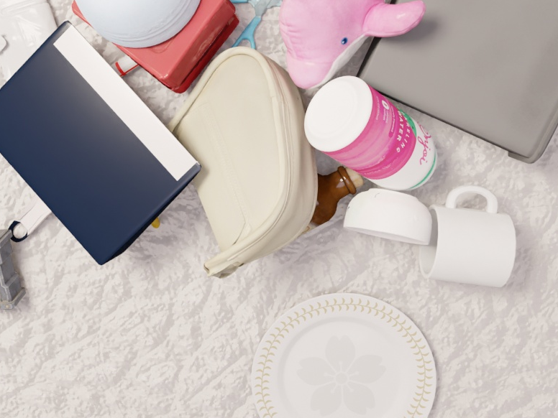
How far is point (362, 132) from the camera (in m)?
0.71
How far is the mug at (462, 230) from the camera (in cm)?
80.3
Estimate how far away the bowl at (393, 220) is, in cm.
79.9
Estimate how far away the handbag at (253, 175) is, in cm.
78.3
